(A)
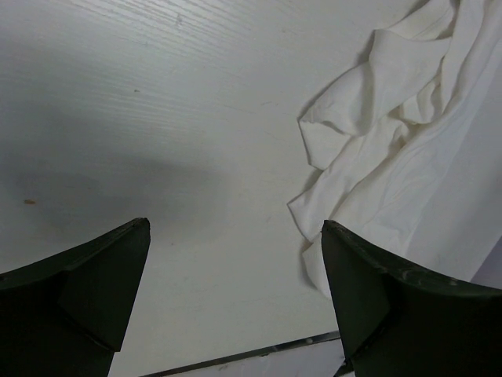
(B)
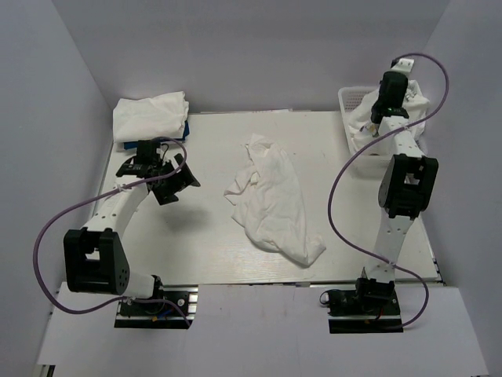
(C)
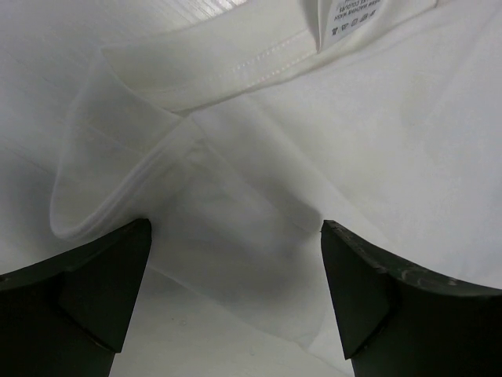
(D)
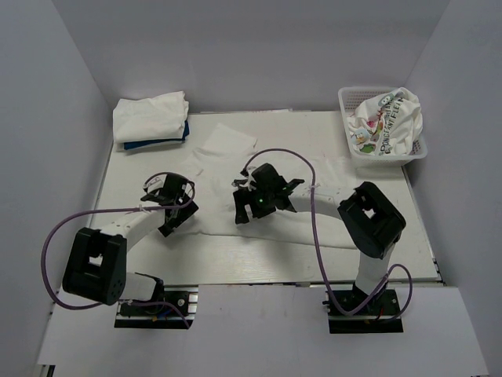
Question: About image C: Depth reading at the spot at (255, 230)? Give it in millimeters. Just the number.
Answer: 160

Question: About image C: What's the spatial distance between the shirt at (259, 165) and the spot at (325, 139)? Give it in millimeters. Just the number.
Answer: 34

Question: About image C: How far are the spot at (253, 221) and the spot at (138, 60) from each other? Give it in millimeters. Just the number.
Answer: 89

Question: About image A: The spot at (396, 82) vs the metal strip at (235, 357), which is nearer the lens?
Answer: spot at (396, 82)

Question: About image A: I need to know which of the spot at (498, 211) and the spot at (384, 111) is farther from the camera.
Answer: spot at (498, 211)

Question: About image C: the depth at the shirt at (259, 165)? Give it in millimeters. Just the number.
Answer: 147

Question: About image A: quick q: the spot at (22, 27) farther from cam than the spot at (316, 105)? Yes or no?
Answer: no

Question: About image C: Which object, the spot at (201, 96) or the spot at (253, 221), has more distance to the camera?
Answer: spot at (253, 221)

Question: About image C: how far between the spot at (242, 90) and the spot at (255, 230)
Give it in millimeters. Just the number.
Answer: 69

